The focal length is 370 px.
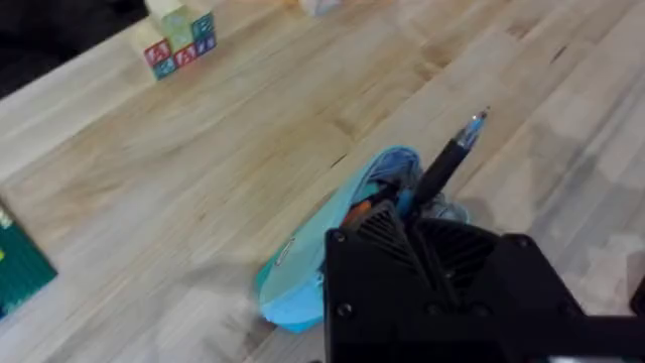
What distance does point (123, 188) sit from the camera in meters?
0.421

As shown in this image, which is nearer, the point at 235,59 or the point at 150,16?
the point at 150,16

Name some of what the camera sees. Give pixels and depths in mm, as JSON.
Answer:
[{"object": "bag", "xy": [302, 250], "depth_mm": 356}]

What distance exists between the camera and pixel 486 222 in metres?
0.466

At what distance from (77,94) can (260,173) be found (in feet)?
0.803

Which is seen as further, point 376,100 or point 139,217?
point 376,100

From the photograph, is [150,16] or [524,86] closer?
[150,16]

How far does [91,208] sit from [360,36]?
414mm

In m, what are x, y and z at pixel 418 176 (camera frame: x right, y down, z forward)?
(0.117, -0.010, 0.433)

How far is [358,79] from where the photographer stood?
0.509 metres

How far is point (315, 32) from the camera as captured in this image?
1.719ft

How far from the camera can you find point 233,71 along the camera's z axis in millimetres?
487

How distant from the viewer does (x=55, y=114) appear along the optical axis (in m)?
0.438

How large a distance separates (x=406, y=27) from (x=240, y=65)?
25.4cm

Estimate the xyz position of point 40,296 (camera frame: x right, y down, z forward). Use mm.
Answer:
(-286, 114, 376)

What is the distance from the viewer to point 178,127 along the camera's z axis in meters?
0.452

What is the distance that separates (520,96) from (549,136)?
0.233ft

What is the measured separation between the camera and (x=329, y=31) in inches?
20.77
